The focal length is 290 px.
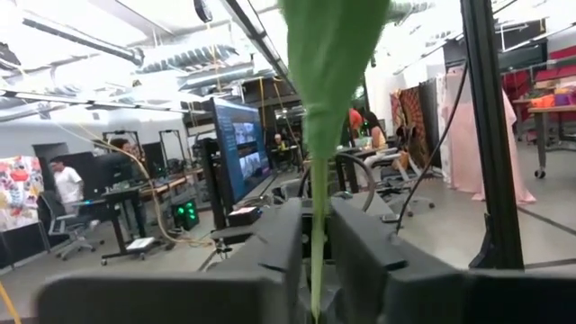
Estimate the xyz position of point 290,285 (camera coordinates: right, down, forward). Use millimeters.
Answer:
(0, 26, 63)

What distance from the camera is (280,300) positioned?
51 mm

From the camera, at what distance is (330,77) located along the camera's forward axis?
0.281ft

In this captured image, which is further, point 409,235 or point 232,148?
point 409,235

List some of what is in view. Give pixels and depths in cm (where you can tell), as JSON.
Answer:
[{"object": "broad smooth leaf", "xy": [335, 63], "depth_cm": 8.4}, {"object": "stem", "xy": [317, 243]}]

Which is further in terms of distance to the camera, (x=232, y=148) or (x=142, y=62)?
(x=142, y=62)

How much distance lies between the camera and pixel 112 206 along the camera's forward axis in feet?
13.09

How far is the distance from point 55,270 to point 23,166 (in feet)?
6.67

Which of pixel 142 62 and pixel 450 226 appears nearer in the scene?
pixel 450 226

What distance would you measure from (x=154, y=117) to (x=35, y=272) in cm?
301.5

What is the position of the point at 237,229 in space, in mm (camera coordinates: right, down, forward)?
(-225, 271, 1235)

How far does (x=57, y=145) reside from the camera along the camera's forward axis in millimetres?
5062

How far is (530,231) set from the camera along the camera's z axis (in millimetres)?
2704

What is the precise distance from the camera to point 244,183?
4.247 feet

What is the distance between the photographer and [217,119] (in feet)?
3.66

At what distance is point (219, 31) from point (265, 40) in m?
1.35

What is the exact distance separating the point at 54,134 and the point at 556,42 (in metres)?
8.66

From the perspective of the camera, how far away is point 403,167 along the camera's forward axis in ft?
12.53
